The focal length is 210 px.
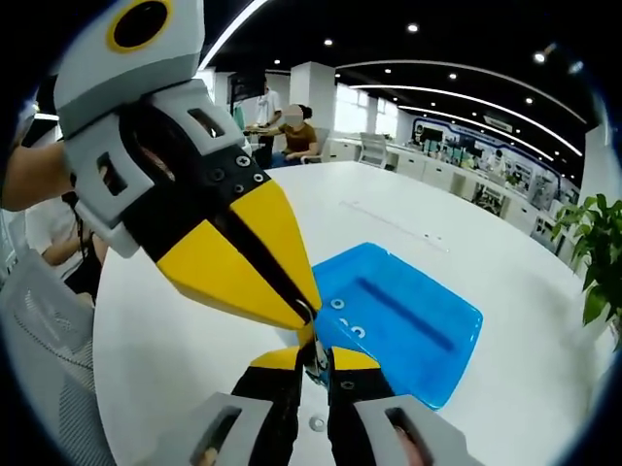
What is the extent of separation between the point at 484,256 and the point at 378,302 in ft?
1.080

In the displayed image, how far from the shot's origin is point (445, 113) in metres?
4.114

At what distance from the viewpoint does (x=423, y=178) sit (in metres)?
2.300

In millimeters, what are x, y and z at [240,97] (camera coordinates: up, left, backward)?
(1405, 694, -1487)

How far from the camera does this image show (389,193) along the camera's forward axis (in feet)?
2.082

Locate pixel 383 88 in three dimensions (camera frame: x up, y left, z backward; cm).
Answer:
(422.3, -187.5, -410.7)

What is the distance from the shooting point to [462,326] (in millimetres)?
164

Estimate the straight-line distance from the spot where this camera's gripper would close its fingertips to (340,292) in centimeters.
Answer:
12.9

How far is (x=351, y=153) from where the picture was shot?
311.7cm

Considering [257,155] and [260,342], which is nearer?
[260,342]

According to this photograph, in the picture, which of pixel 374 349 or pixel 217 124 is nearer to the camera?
pixel 217 124

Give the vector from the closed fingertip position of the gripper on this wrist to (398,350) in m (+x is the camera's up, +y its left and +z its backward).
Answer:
(-0.049, -0.085, -0.057)

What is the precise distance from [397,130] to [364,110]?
3.829 feet

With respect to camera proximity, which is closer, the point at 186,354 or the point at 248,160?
the point at 248,160

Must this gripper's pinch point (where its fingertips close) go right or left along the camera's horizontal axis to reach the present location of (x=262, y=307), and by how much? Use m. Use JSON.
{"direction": "left", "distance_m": 0.020}

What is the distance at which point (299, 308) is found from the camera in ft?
0.230

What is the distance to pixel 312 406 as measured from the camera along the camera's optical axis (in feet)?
0.450

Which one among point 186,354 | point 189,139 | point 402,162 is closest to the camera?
point 189,139

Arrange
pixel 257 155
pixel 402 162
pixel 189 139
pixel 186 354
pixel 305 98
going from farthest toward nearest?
pixel 305 98 → pixel 402 162 → pixel 257 155 → pixel 186 354 → pixel 189 139

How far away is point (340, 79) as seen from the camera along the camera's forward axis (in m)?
3.892

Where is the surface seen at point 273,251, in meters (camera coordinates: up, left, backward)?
(-0.002, 0.013, -0.068)

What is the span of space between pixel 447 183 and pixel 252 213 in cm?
273.7

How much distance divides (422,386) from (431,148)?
189.15 inches

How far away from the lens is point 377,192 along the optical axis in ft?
2.060

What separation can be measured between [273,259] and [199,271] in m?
0.025

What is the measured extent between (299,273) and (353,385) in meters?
0.051

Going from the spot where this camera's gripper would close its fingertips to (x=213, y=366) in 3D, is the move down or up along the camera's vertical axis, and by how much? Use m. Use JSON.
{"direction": "down", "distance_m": 0.057}
